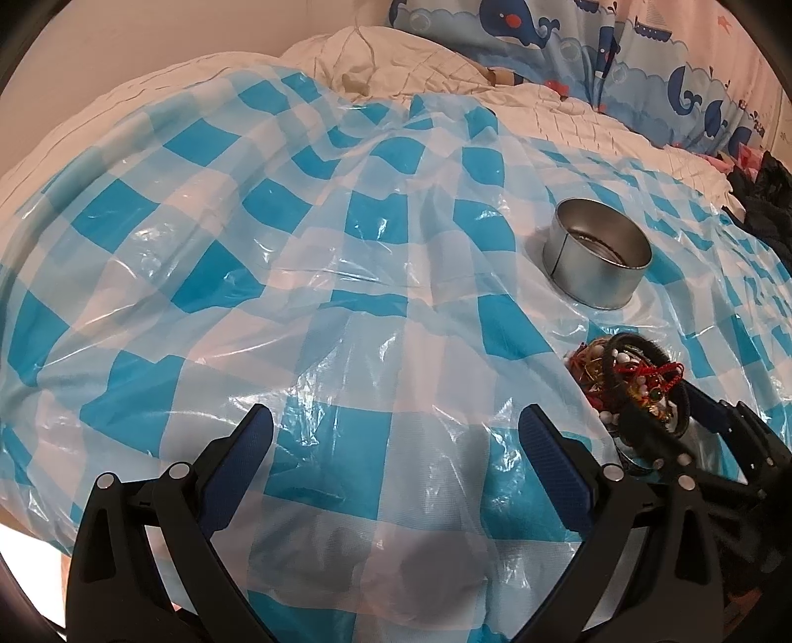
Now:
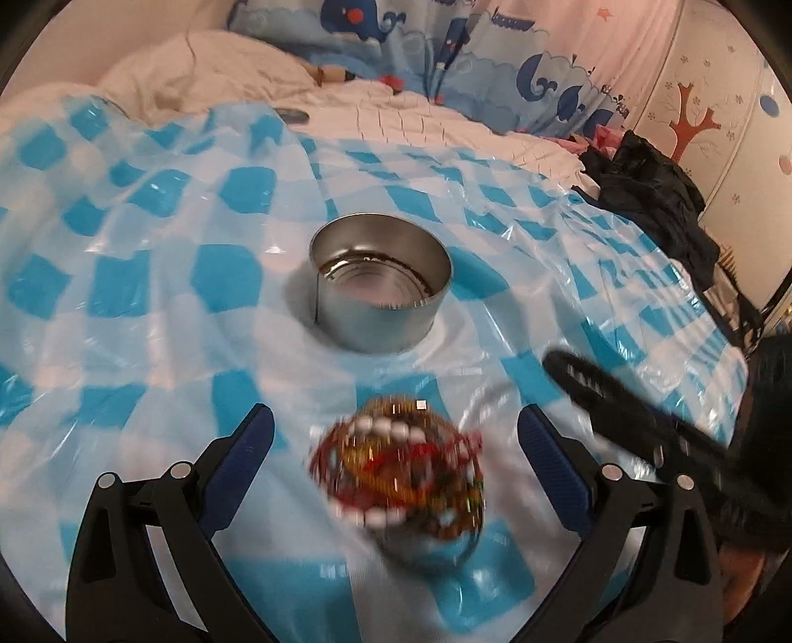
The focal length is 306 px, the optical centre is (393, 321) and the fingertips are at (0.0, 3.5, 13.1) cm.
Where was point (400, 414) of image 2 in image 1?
[629, 344]
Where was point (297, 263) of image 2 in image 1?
[530, 231]
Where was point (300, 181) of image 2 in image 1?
[521, 166]
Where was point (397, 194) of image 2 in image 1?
[598, 191]
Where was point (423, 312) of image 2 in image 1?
[632, 282]
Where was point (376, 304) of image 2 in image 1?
[611, 265]
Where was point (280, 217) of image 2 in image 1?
[512, 192]
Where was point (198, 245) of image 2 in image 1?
[454, 199]
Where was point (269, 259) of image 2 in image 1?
[509, 223]
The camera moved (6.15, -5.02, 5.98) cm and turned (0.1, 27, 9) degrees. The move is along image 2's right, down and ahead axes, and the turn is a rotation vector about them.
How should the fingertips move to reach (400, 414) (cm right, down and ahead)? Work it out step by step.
Same point in image 1: (629, 344)
Lens distortion: significant, but it mostly cancels in the depth
Corrected for the turn = (629, 344) rotated by (-0.1, -27, -9) degrees = (451, 320)
Shift in y = 320 − 414 = -94 px
Pixels from centre = 320 − 321 = -1 px
Depth = (focal length × move down − pixels from centre × move ahead) / shift = (306 × (-5.02) − (-1) × 5.98) / (-94) = (-1536.12 − (-5.98)) / (-94) = -1530.14 / (-94) = 16.3 cm
Right of the camera = (x − centre x) × depth / focal length = (400 − 393) × 16.3 / 306 = 0.4 cm
Down from the camera = (y − centre y) × depth / focal length = (414 − 321) × 16.3 / 306 = 5.0 cm
Offset = (right, down, depth) − fingertips = (0.4, 5.0, 16.3) − (0.0, 3.5, 13.1) = (0.4, 1.5, 3.2) cm
Is that point where the fingertips would close? no
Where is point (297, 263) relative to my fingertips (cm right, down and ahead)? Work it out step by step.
Same point in image 1: (530, 231)
Lens distortion: too large to triangulate
Depth ≈ 23.5 cm
Right of the camera ≈ -7.8 cm
Down from the camera ≈ -4.7 cm
Offset = (right, down, depth) − fingertips = (-7.8, -4.7, 23.5) − (0.0, 3.5, 13.1) = (-7.8, -8.2, 10.4) cm
Is that point where the fingertips would close? no
